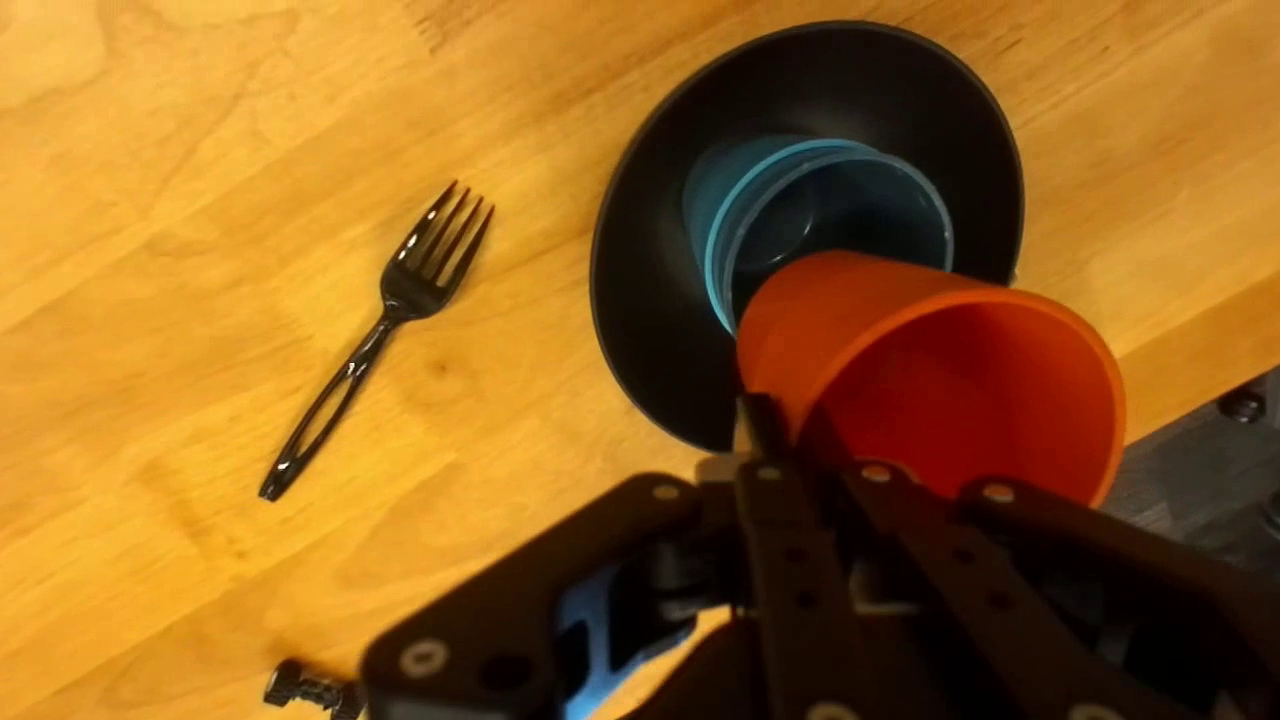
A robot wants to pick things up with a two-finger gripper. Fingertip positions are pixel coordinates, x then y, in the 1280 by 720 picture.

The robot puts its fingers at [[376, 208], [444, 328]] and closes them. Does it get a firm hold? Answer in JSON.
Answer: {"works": true}

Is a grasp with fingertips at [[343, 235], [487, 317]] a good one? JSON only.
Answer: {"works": true}

